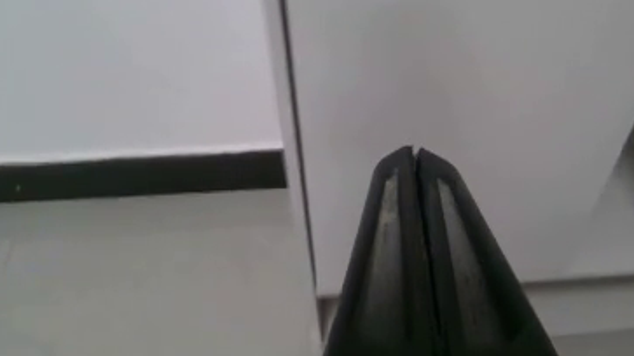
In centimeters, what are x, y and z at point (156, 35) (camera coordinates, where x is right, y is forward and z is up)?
(-14.4, 52.8, 12.8)

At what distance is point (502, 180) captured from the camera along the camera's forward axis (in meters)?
0.350

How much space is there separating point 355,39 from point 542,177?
16.0 cm

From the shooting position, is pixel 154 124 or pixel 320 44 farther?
pixel 154 124

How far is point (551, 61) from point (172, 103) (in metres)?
0.398

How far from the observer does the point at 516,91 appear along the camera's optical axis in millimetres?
299

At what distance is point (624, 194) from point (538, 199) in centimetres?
17.5

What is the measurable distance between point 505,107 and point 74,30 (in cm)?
39.9

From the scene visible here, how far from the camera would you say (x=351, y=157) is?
33.1cm

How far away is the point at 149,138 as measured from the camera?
612 mm

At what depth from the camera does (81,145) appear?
2.028ft

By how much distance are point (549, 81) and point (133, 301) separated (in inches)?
18.16

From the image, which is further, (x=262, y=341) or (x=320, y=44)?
(x=262, y=341)

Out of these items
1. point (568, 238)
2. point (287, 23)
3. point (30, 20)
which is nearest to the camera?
point (287, 23)

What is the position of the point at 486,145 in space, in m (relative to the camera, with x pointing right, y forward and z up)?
(0.100, 0.328, 0.019)

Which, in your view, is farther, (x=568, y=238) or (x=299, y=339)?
(x=299, y=339)

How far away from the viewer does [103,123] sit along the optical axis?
1.960ft

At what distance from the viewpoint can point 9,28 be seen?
52.6 cm

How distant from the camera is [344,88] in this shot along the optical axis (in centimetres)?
29.4

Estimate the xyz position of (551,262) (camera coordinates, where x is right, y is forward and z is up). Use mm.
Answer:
(180, 420, -65)

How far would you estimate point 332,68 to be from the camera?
0.935 feet

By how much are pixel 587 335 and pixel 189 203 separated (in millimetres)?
449

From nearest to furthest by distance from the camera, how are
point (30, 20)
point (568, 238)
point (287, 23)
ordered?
point (287, 23), point (568, 238), point (30, 20)
